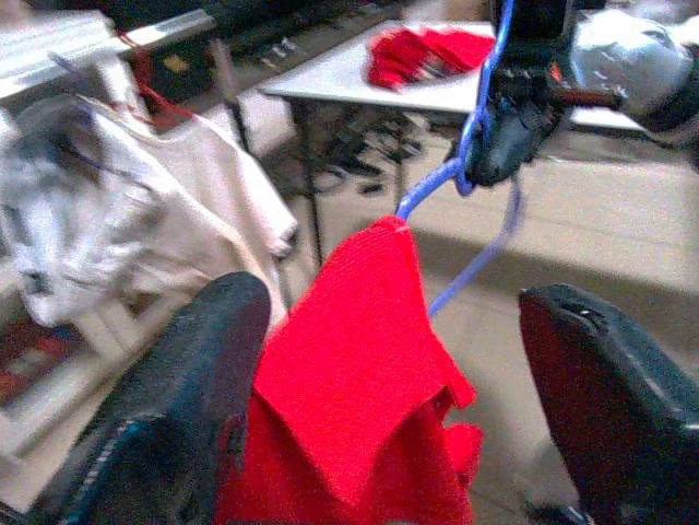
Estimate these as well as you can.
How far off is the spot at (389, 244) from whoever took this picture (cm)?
Approximately 12.7 cm.
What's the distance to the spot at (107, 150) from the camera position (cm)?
Approximately 60.2 cm.
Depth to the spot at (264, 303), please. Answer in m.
Approximately 0.096 m.
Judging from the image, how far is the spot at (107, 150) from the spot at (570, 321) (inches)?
Approximately 26.1 in.
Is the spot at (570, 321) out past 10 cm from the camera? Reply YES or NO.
NO.
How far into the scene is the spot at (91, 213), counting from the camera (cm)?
Approximately 70.7 cm.
